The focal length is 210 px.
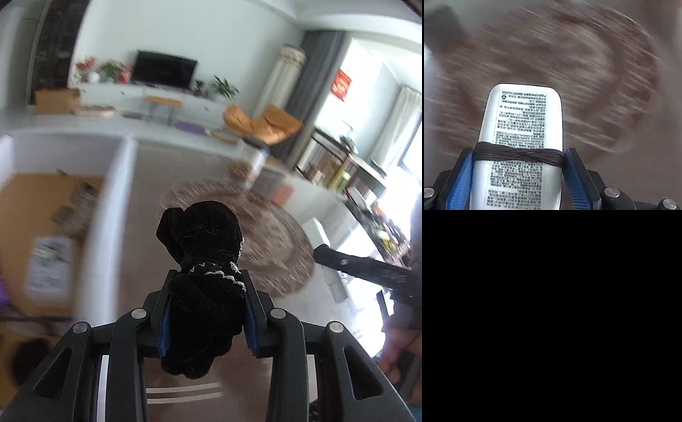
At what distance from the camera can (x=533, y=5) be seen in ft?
1.32

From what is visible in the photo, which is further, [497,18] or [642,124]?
[497,18]

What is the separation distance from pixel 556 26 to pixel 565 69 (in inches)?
4.06

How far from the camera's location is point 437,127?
10.71 inches

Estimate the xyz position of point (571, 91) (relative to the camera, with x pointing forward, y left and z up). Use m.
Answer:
(0.265, -0.024, 0.017)

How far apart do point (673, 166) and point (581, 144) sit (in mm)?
110

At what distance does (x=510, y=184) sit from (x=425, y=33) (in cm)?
53.2

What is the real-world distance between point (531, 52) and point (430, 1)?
2.58 m

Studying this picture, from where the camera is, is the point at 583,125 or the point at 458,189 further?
the point at 583,125

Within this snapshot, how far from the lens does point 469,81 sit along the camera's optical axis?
1.020ft

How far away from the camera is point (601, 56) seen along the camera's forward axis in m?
0.29

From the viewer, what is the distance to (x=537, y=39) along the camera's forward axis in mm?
335

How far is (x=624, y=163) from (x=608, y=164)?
0.02 metres

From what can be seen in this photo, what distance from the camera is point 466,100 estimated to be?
28.9cm

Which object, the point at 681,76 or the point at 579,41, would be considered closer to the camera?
the point at 681,76

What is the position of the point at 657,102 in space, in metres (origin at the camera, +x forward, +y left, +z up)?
(0.234, -0.132, 0.002)

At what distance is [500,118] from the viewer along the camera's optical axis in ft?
0.38

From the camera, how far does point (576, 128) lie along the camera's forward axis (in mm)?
237

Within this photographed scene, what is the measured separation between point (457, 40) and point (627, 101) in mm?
355

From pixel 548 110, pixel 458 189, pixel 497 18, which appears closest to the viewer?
pixel 458 189

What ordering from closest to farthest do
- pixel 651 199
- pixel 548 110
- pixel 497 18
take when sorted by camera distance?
1. pixel 548 110
2. pixel 651 199
3. pixel 497 18

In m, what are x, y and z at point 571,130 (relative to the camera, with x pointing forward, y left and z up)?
(0.236, -0.022, -0.030)

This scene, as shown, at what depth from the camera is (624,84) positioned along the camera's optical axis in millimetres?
257
